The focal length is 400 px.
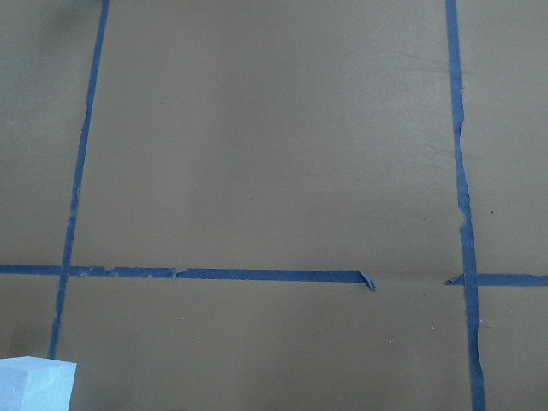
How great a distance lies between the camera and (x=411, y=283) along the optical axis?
0.339 metres

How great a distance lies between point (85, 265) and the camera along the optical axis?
41.2cm

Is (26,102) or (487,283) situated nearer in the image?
(487,283)

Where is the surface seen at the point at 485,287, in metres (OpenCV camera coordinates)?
(0.173, 0.068, 0.326)

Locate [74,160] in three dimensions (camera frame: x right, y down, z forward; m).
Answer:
(-0.227, -0.049, 0.448)

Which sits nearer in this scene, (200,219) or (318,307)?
(318,307)

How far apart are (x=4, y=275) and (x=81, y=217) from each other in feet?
0.353

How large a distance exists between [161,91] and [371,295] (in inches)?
12.26

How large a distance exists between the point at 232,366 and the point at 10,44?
49.5cm

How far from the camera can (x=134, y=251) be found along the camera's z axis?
0.404 meters

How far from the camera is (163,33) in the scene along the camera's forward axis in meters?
0.462

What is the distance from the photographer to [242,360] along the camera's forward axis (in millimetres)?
355

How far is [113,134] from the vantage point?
44.4 centimetres

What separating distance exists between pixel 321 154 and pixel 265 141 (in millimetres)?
59

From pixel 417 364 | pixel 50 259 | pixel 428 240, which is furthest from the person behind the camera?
pixel 50 259

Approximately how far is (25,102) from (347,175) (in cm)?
40.3

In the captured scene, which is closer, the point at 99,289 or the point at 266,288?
the point at 266,288

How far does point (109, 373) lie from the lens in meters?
0.379

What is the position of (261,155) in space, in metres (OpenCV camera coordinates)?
(-0.014, -0.049, 0.398)

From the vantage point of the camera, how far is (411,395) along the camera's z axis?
1.046 feet

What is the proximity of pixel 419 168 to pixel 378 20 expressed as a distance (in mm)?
163

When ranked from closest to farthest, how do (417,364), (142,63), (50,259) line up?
(417,364)
(50,259)
(142,63)

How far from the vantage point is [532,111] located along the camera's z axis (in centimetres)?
35.1
